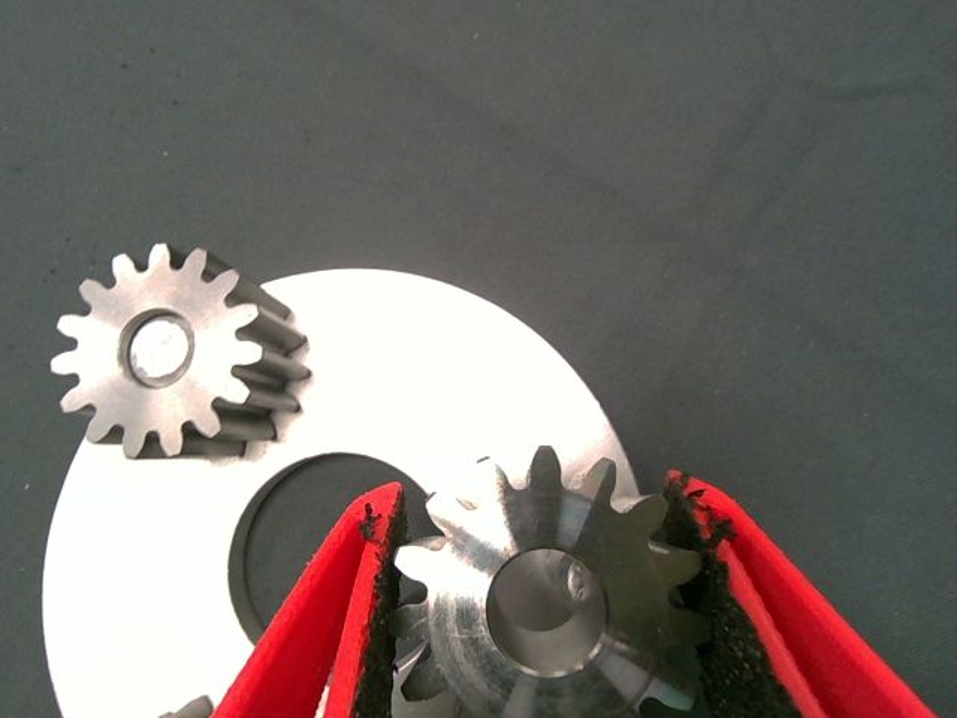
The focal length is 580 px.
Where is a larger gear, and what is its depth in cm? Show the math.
Position in the image: (530, 591)
Edge pixels: (424, 583), (685, 580)
Size in pixels = sqrt((685 - 424)^2 + (583 - 580)^2) = 261 px
Real size ≈ 3.6 cm
Depth = focal length * real size / size in pixels = 580 * 3.6 / 261 = 8.0 cm
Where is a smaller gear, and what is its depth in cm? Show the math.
Position in the image: (181, 359)
Edge pixels: (174, 249), (184, 453)
Size in pixels = sqrt((184 - 174)^2 + (453 - 249)^2) = 204 px
Real size ≈ 4.2 cm
Depth = focal length * real size / size in pixels = 580 * 4.2 / 204 = 11.9 cm
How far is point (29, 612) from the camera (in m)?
0.136
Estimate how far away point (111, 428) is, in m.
0.111
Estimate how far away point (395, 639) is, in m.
0.080
